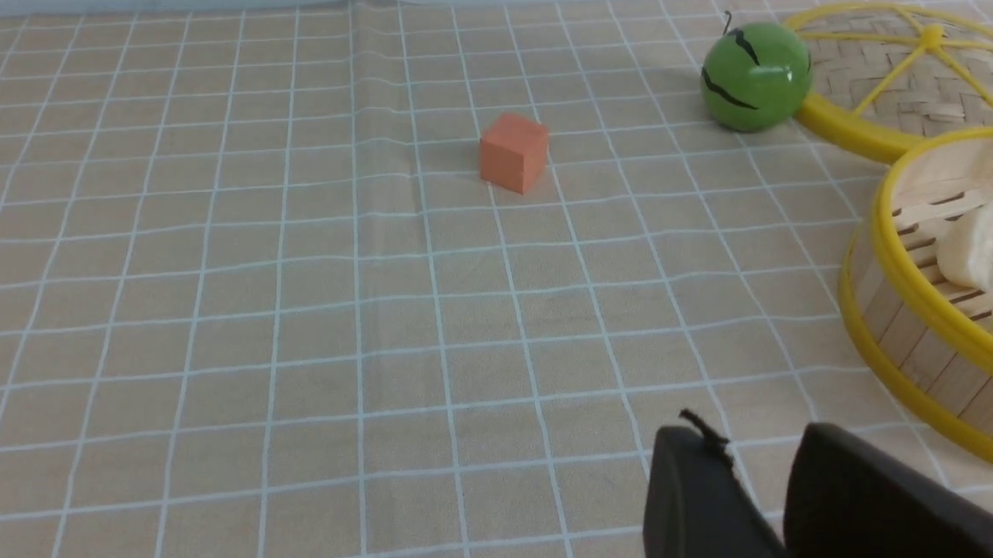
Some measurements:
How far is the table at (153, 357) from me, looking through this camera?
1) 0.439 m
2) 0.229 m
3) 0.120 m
1

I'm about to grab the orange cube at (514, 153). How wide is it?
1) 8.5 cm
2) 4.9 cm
2

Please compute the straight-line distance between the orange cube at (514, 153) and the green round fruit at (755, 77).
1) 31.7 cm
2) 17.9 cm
2

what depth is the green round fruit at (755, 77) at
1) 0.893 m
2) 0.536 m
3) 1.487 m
2

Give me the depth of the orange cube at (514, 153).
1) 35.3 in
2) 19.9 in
2

